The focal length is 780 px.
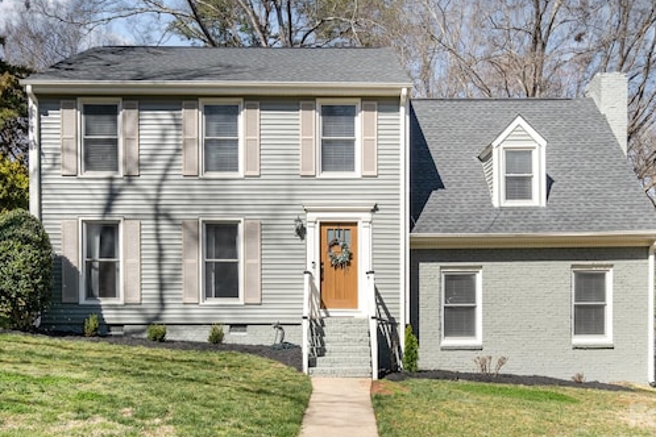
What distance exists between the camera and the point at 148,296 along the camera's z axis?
15935mm

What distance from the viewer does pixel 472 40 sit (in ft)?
97.0

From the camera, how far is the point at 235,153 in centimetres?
1606

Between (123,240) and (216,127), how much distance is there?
9.85 ft

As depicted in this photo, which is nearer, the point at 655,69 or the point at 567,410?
the point at 567,410

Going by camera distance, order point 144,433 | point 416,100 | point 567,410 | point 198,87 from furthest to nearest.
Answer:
point 416,100 → point 198,87 → point 567,410 → point 144,433

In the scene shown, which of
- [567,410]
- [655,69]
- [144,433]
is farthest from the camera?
[655,69]

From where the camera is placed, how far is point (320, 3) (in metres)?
31.3

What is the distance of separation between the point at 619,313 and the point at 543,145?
3.81 meters

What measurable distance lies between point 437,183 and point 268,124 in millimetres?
4015

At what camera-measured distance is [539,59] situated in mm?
27701

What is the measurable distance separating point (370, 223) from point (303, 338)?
119 inches

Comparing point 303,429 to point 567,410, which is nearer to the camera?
point 303,429

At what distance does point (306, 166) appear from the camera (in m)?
15.8

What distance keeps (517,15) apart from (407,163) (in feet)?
52.2

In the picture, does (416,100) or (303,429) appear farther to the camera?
(416,100)

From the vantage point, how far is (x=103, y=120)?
52.6ft

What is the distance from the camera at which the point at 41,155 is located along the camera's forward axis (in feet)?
52.2

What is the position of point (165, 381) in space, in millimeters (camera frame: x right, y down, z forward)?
(-2385, 2385, 11489)

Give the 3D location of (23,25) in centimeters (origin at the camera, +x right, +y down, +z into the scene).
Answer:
(-1373, -869, 3499)

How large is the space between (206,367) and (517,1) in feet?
69.5

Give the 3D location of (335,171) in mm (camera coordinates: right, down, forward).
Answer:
(150, -964, 15942)

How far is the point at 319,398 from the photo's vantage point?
1185cm
